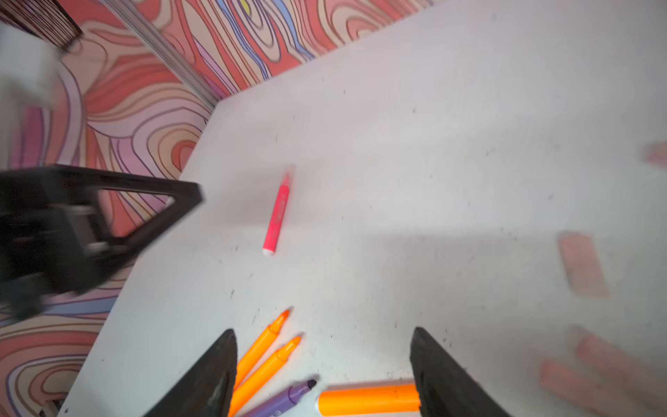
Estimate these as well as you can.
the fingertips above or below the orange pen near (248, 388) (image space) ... above
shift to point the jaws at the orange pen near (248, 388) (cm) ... 7.6 to the left and 17.2 down
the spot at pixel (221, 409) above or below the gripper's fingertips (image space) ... below
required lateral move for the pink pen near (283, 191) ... left
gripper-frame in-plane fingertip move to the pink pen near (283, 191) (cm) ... 6.2 to the left and 5.1 down
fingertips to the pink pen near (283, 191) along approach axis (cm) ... 26.8
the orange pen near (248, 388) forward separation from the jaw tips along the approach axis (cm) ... 7.3
